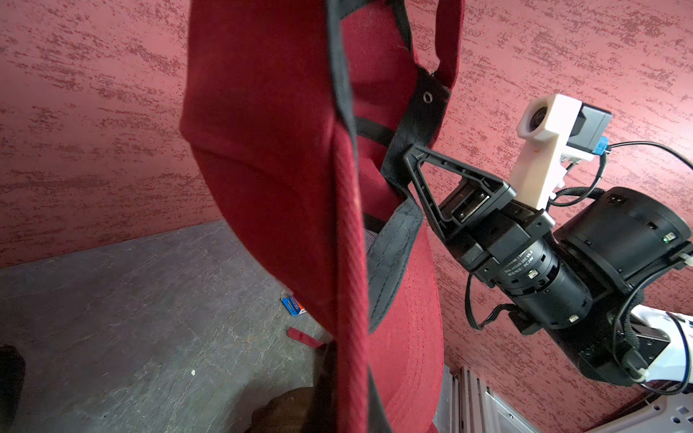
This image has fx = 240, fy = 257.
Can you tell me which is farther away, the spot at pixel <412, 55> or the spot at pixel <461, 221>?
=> the spot at pixel <461, 221>
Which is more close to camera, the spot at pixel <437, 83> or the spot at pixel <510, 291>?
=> the spot at pixel <437, 83>
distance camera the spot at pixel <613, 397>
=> 56.8 cm
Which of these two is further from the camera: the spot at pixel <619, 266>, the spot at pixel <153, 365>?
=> the spot at pixel <153, 365>
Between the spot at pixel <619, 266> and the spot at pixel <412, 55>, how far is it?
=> 22.4 cm
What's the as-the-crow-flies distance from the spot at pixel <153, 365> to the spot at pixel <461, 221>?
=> 43.0 cm
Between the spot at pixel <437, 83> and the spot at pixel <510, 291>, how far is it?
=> 18.3 cm
